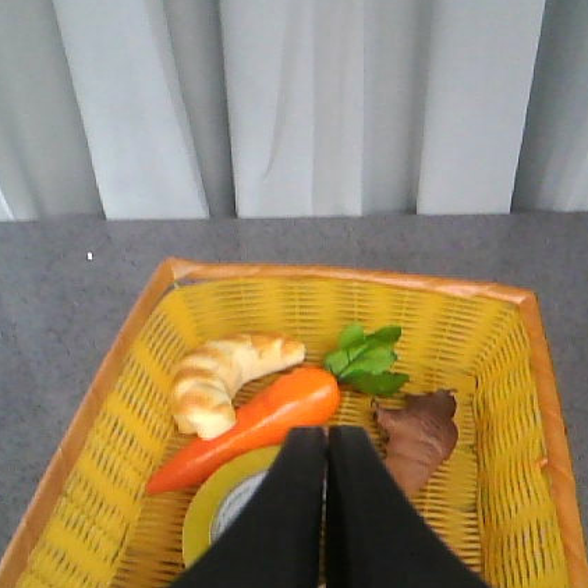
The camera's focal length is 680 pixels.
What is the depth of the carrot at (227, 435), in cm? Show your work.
Physical size ≈ 12.8 cm
Endpoints: (160, 468), (336, 383)
Size in pixels = √((336 - 160)² + (468 - 383)²) = 195 px
Distance from the camera = focal length · physical size / size in pixels = 680 · 12.8 / 195 = 44.6 cm
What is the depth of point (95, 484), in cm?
40.1
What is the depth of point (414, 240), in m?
0.663
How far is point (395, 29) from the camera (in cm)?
57.3
